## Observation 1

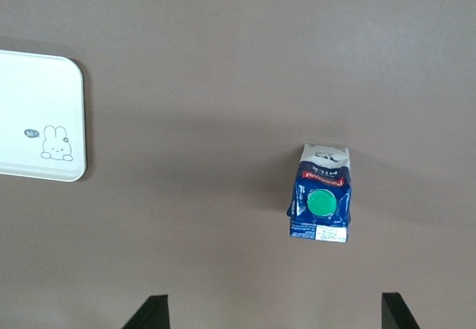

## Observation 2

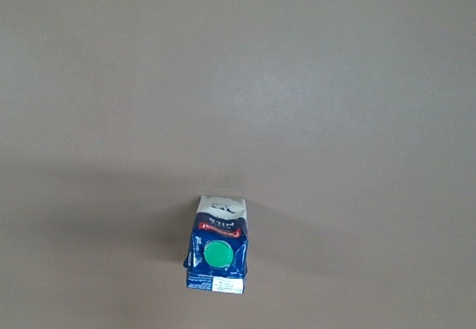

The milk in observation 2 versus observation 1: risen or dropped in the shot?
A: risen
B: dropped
B
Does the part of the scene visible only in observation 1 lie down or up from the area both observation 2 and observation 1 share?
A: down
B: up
A
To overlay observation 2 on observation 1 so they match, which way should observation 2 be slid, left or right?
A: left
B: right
B
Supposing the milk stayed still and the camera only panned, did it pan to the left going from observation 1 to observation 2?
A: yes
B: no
B
